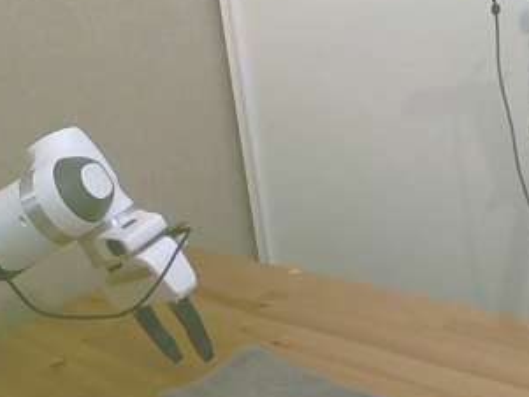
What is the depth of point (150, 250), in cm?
84.6
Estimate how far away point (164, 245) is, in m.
0.855
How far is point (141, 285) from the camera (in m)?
0.897
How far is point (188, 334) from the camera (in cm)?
89.4
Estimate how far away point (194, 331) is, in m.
0.895
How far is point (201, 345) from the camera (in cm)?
90.1
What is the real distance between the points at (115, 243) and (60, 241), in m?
0.073
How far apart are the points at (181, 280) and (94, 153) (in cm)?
19.6
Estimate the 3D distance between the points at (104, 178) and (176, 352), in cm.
29.0
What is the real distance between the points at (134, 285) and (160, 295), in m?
0.056
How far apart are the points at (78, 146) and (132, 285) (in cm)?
19.6
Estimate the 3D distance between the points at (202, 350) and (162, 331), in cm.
9.4
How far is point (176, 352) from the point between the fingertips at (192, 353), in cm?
4.1
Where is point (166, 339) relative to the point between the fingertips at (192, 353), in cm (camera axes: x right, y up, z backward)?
-4.0, 1.3, -2.5
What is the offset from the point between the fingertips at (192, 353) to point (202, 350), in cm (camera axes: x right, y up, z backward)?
2.0, 1.6, 4.3
